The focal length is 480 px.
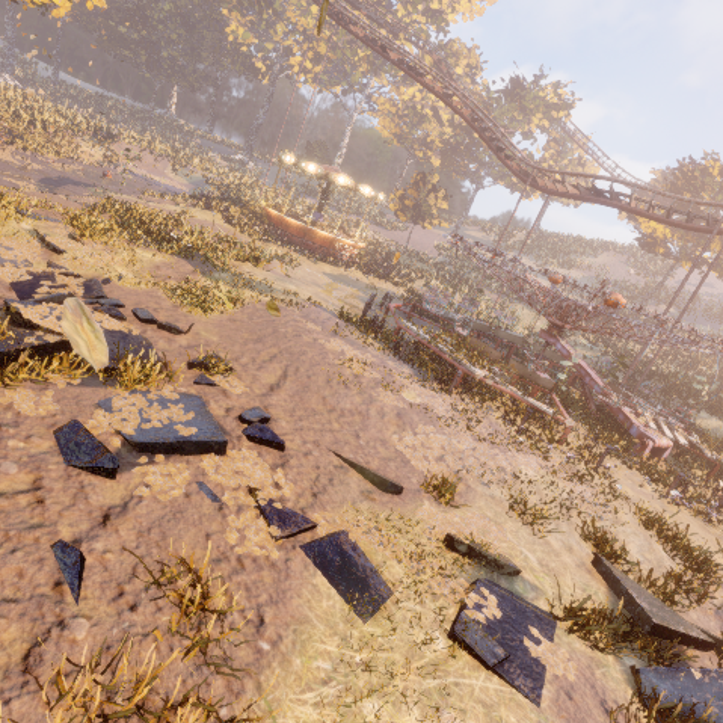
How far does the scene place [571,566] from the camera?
27.3 ft

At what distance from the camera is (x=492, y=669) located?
5515 millimetres

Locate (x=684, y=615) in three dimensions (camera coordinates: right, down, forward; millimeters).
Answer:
(5279, 4160, 8366)

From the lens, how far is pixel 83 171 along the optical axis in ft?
94.1

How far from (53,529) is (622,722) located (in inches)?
257

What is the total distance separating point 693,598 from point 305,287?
15294 millimetres

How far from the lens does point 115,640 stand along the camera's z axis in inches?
161

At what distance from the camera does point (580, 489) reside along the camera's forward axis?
34.7ft

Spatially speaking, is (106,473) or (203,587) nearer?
(203,587)

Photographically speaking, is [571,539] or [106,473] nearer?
[106,473]

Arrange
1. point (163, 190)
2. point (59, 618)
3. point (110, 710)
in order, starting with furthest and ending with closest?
point (163, 190) → point (59, 618) → point (110, 710)

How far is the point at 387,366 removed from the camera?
13521 millimetres

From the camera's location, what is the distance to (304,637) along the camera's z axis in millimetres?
4902

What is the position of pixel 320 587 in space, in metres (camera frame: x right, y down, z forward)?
(-0.49, 2.59, 5.59)

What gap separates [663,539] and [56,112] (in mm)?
47600

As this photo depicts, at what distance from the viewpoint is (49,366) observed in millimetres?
7255

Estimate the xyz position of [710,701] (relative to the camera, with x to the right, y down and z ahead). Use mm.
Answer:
(4012, 3924, 5931)

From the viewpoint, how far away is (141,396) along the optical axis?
301 inches

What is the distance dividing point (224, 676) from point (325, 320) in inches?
476

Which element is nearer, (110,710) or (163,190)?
(110,710)

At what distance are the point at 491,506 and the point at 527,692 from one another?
378 centimetres

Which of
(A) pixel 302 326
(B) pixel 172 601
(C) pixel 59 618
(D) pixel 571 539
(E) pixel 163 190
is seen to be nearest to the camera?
(C) pixel 59 618

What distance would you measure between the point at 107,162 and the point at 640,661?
1679 inches
